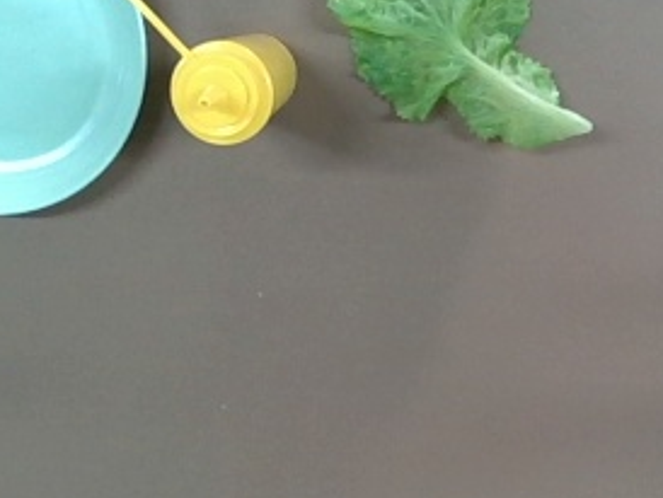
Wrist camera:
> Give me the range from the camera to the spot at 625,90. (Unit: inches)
22.4
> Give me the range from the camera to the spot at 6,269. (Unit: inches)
24.4
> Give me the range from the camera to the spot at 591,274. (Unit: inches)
23.5
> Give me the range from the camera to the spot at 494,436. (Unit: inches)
24.6
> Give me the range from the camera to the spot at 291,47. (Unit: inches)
22.7
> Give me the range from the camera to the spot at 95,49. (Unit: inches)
22.7
